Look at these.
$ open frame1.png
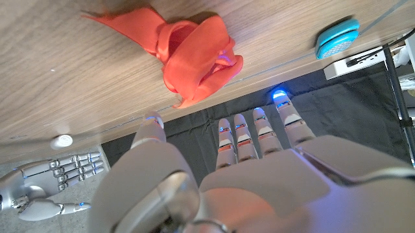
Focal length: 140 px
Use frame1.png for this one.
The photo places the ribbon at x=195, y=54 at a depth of 14 centimetres.
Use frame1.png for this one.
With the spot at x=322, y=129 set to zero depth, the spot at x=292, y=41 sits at -41 centimetres.
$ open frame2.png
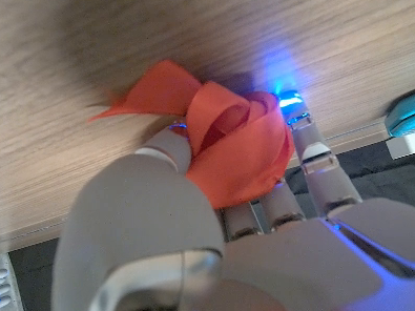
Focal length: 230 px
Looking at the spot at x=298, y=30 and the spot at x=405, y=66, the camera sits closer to the spot at x=298, y=30.
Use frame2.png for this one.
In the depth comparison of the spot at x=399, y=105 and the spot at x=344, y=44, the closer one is the spot at x=344, y=44.
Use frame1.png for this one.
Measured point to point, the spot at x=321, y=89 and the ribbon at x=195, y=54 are 72 centimetres apart.
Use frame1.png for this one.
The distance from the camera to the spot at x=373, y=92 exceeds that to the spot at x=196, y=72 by 45 centimetres.
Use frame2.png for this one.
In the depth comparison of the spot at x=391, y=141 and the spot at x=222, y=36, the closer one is the spot at x=222, y=36.
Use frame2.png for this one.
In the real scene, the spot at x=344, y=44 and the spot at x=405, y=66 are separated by 9 centimetres, point to point.
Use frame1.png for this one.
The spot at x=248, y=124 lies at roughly 74 centimetres from the camera.
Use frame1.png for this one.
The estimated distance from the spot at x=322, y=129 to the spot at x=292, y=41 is 57 centimetres.
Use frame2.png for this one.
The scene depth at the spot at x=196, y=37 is 9 centimetres.
